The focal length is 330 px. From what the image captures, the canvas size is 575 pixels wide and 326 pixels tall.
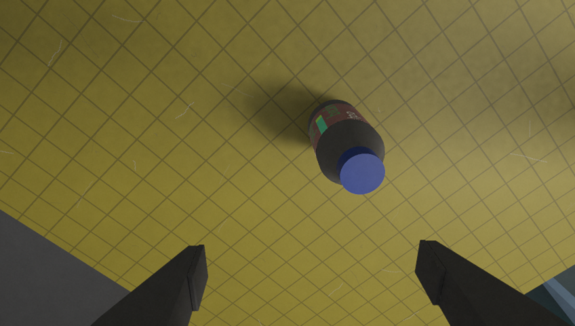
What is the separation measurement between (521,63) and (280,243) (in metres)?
0.291

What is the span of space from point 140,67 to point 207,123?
72 millimetres

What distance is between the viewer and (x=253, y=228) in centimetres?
35.6

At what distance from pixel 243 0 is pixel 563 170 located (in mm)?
361

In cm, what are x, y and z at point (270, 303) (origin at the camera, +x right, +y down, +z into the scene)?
(-2.0, 17.1, 40.2)

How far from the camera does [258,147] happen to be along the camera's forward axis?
1.044 feet

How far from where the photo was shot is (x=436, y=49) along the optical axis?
11.39 inches

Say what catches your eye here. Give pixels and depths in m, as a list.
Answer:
- bottle [346,147]: 0.226 m

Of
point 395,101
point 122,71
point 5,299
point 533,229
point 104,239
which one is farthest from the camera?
point 5,299

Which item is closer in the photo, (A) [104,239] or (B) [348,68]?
(B) [348,68]

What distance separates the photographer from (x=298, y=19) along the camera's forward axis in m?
0.274

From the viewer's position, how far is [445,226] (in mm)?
368

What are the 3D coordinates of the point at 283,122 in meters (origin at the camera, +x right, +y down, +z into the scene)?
(-0.003, -0.038, 0.309)

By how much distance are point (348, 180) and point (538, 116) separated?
0.234 meters

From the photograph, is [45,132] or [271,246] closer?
[45,132]

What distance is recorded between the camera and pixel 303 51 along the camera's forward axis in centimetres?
28.4

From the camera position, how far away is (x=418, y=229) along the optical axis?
0.368 meters

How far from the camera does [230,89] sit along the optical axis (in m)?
0.294
